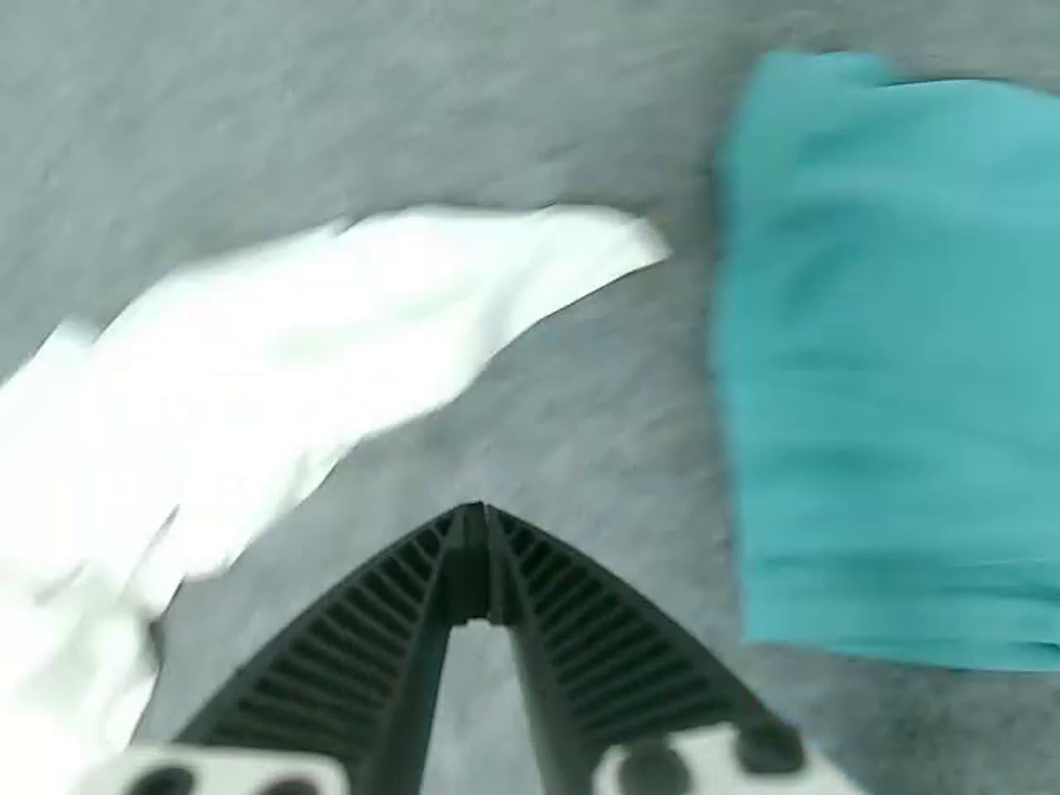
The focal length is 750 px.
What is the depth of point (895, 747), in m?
0.266
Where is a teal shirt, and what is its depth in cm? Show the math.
Location: (878, 365)
Edges: (886, 65), (886, 658)
Size in pixels = 658 − 65 = 593 px
Real size ≈ 21.1 cm
Depth = focal length × real size / size in pixels = 750 × 21.1 / 593 = 26.7 cm
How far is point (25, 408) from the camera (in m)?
0.272
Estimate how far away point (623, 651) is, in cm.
9.3
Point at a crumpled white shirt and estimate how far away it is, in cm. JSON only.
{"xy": [330, 365], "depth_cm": 24.0}
